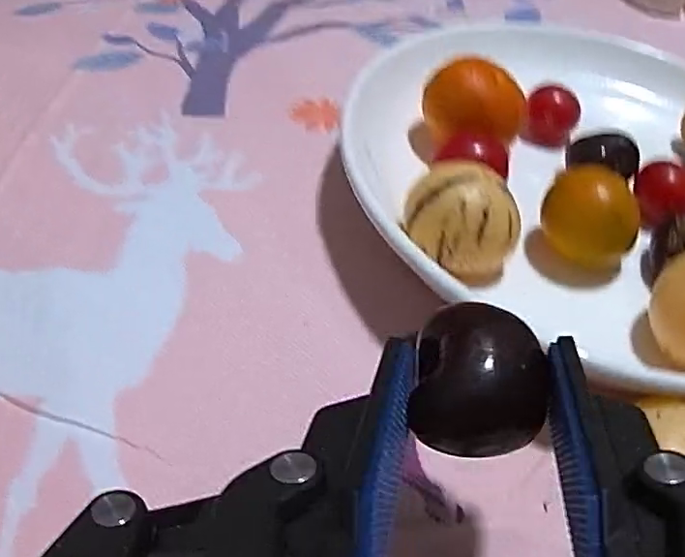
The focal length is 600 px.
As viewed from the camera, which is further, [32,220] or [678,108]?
[678,108]

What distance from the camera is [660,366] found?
18.4cm

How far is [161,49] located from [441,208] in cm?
24.5

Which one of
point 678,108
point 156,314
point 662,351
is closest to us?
point 662,351

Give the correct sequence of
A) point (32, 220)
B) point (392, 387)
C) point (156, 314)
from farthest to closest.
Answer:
point (32, 220)
point (156, 314)
point (392, 387)

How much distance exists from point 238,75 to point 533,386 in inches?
10.80

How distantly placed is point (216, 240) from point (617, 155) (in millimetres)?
174

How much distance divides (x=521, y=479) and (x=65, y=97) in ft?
0.968

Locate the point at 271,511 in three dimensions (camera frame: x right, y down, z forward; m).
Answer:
(-0.010, 0.030, 0.074)

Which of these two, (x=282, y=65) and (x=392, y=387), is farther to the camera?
(x=282, y=65)

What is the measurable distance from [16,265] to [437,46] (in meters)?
0.232

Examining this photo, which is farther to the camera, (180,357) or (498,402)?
(180,357)

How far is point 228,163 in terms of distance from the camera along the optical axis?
0.880 feet

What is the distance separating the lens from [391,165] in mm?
246

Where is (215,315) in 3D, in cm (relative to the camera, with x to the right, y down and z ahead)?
(-4.5, 1.3, 20.8)

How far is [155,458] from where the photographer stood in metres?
0.168

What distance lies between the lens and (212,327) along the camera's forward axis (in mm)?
204

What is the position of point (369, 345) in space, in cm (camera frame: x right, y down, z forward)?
(0.9, 2.3, 20.3)

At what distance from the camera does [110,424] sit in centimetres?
17.4

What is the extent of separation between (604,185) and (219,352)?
14.8cm

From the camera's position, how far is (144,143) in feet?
0.901

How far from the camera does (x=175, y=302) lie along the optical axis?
0.211m

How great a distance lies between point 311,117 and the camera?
299mm
